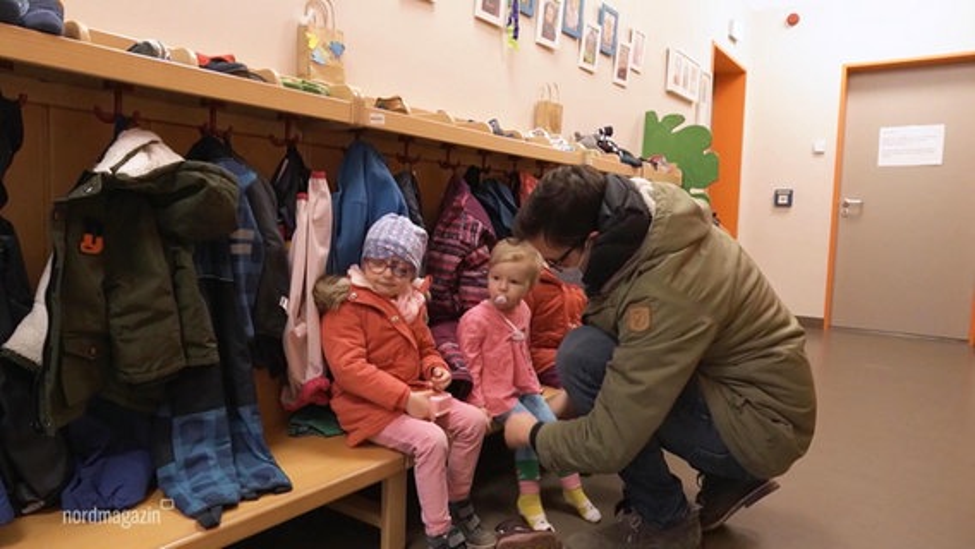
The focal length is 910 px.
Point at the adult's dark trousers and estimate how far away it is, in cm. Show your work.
Pixel: (670, 434)
Edge pixels: (567, 335), (687, 512)
Span in pixels = √((687 - 567)² + (512 - 335)²) = 214 px
Physical span ≈ 54.0 cm
Distance = focal length · physical span / span in pixels = 910 · 54.0 / 214 = 229.6 cm
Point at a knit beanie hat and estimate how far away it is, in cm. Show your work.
Pixel: (395, 241)
Edge pixels: (366, 235), (424, 246)
Span in pixels = √((424 - 366)² + (246 - 235)²) = 59 px
Physical span ≈ 15.6 cm
Distance = focal length · physical span / span in pixels = 910 · 15.6 / 59 = 240.6 cm
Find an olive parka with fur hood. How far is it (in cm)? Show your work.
Pixel: (685, 342)
Edge pixels: (637, 180), (750, 472)
Span in pixels = √((750 - 637)² + (472 - 180)²) = 313 px
Physical span ≈ 72.1 cm
Distance = focal length · physical span / span in pixels = 910 · 72.1 / 313 = 209.6 cm
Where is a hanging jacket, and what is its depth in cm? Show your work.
Pixel: (129, 273)
Edge pixels: (74, 417), (170, 150)
Span in pixels = √((170 - 74)² + (417 - 150)²) = 284 px
Physical span ≈ 59.4 cm
Distance = focal length · physical span / span in pixels = 910 · 59.4 / 284 = 190.3 cm
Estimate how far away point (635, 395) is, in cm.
202.8
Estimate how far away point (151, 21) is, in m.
2.35
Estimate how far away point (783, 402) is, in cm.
214.3
